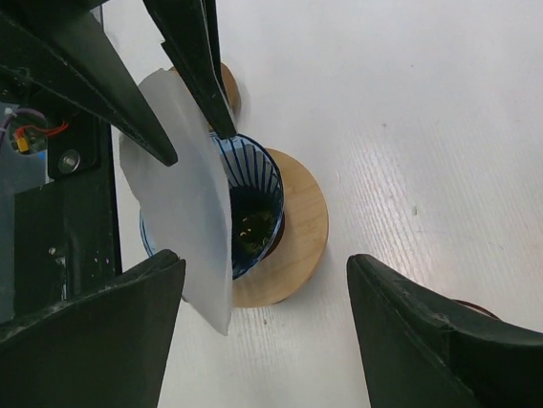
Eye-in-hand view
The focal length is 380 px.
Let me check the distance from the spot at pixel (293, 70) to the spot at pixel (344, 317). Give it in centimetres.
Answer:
26.0 cm
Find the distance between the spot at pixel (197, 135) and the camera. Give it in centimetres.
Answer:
18.7 cm
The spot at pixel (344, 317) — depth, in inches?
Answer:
12.9 in
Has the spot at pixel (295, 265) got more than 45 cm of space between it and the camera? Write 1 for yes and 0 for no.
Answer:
0
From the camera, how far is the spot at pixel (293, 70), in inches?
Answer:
16.1 in
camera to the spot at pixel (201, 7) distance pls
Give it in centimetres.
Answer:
12.8 cm
